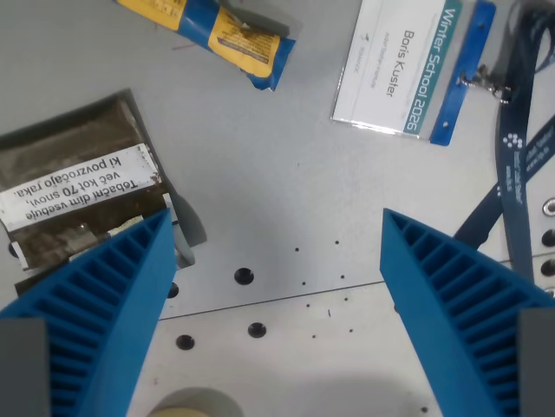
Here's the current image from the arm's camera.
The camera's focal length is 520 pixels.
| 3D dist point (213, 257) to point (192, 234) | 3 centimetres |
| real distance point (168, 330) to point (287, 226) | 16 centimetres |
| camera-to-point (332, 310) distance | 49 centimetres |
